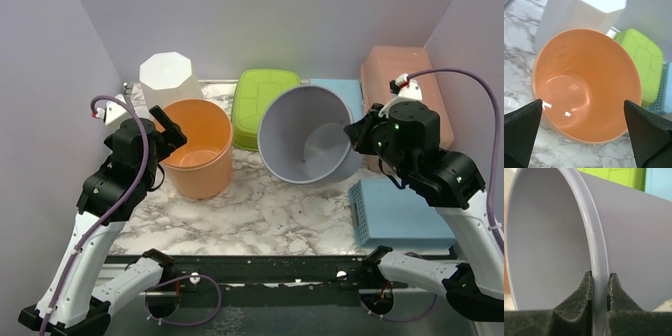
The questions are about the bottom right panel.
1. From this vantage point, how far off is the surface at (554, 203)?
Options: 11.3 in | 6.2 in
11.3 in
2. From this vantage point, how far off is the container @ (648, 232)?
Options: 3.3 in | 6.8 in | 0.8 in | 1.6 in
6.8 in
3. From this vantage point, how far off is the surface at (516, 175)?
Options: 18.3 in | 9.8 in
9.8 in
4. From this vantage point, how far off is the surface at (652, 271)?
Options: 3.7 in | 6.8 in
6.8 in
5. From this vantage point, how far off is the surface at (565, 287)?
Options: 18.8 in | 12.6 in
12.6 in
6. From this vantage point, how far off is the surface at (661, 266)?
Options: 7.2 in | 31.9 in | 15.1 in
7.2 in
